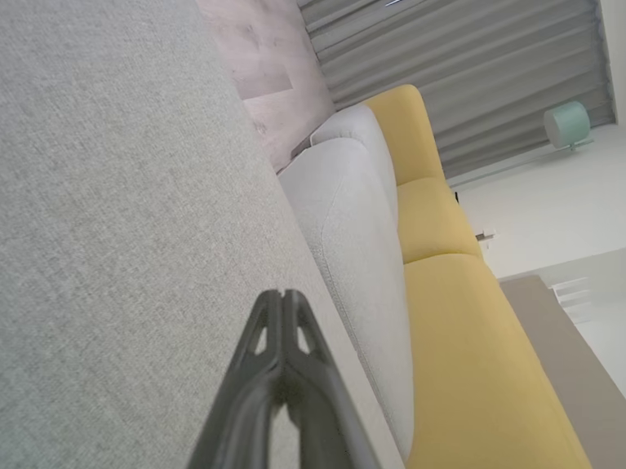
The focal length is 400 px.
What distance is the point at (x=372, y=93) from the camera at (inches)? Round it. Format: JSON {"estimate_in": 137}
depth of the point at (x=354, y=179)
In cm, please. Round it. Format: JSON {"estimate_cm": 107}
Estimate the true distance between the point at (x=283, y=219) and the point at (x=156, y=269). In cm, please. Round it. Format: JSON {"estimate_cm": 20}
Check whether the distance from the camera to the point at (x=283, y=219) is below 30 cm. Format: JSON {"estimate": false}
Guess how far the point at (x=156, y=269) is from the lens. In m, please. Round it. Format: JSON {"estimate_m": 0.18}
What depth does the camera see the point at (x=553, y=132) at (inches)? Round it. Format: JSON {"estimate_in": 117}
